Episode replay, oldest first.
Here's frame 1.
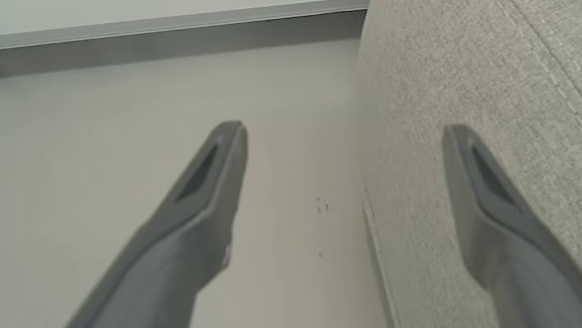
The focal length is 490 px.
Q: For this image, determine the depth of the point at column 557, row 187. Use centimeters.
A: 14.5
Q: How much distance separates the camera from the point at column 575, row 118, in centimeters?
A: 14.6
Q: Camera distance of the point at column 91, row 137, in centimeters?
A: 61.7
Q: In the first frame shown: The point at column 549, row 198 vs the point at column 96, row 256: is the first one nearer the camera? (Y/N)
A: Y.
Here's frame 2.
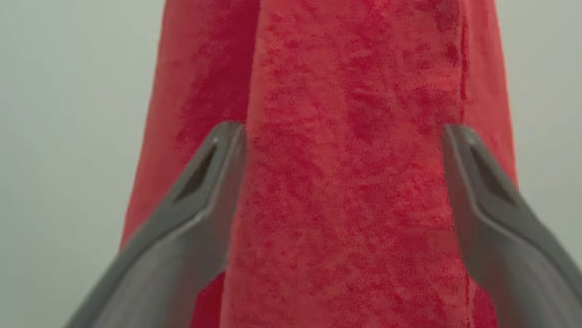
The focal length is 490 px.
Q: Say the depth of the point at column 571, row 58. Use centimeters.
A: 56.9
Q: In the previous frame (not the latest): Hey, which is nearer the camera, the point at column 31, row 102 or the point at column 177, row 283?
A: point at column 177, row 283
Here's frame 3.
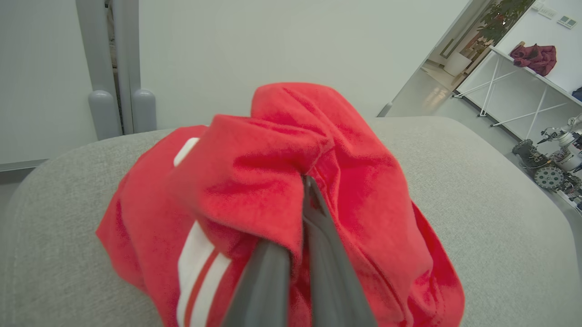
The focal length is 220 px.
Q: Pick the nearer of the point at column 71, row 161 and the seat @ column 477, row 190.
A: point at column 71, row 161
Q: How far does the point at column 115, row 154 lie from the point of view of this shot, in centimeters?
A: 21.6
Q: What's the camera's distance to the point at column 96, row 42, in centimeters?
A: 34.6
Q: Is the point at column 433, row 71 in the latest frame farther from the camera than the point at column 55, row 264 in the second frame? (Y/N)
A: Y.
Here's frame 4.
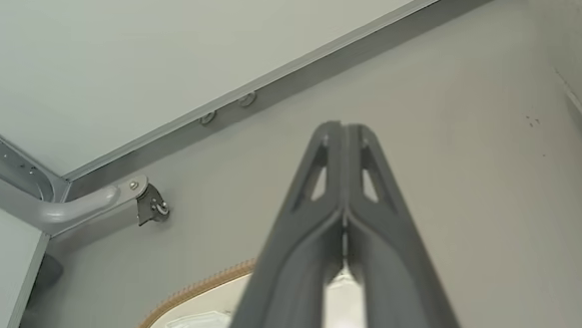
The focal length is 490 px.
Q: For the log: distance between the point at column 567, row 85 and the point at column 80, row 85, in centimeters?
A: 75.6
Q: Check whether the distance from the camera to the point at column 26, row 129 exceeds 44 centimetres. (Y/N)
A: Y.
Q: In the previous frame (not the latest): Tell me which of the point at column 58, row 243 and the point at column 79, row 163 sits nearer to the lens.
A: point at column 58, row 243
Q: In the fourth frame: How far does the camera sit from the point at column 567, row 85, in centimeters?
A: 46.2
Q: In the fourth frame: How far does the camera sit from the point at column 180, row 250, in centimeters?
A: 83.0
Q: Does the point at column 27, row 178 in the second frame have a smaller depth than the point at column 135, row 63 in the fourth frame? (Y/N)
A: Y.
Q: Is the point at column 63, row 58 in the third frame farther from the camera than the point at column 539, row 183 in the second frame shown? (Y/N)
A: N.
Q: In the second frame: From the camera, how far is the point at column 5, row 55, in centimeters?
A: 57.1
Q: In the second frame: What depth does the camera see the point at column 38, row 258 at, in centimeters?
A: 66.5
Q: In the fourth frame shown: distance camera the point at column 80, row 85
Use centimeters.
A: 86.2
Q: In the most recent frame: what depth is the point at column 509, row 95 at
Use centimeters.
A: 65.0
